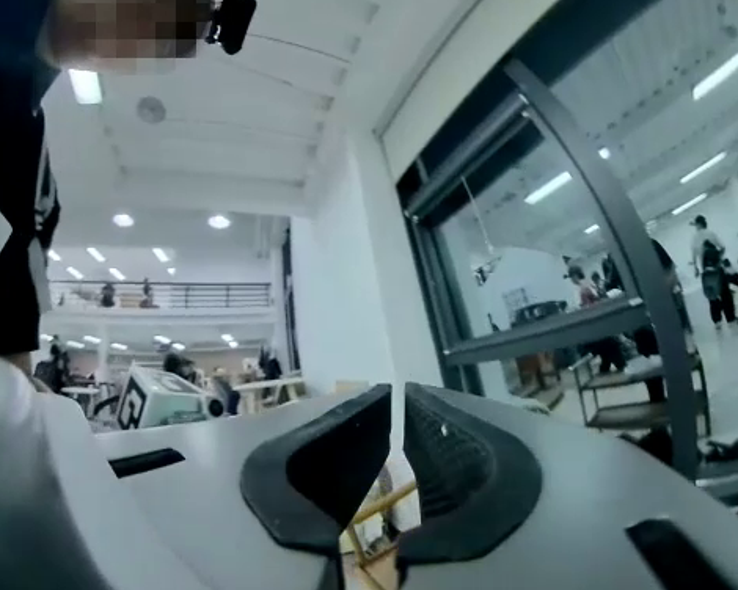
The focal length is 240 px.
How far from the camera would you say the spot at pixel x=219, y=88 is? Around 115.6 cm
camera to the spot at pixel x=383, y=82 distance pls Around 106.7 cm
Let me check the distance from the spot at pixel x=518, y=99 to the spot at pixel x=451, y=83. Around 38.4 cm
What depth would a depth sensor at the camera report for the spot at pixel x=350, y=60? Around 112.9 cm
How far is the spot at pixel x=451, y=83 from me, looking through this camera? Around 81.0 cm
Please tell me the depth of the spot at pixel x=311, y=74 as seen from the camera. Around 120.3 cm
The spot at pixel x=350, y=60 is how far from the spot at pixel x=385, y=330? Around 170.1 cm
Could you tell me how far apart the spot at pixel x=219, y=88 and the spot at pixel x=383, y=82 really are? Around 115.6 cm
